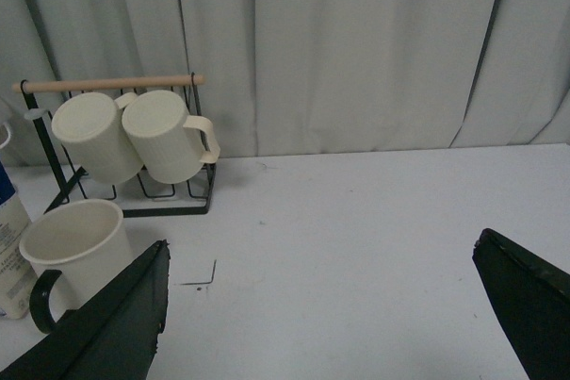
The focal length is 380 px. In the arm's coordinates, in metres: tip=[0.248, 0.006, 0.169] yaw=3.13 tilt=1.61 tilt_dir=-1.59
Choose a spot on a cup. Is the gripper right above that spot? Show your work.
Cup: pixel (73, 242)
Where the gripper would land: below the picture
Gap right in the picture ~ -0.239 m
Gap up in the picture ~ 0.245 m
Picture right, in the arm's axes = (cos(yaw), sin(yaw)) = (cos(3.13), sin(3.13)) = (-1.000, 0.012)
Picture up, in the arm's axes = (-sin(yaw), cos(yaw)) = (-0.012, -1.000)
Move = gap right * picture right + gap up * picture up = -0.239 * (-1.000, 0.012) + 0.245 * (-0.012, -1.000) = (0.236, -0.248) m
Goal = tip + move = (0.248, 0.006) + (0.236, -0.248) = (0.484, -0.242) m
Distance to move = sqrt(0.236**2 + (-0.248)**2) = 0.342 m
Lined up (within 0.02 m)? 0.342 >= 0.02, so no
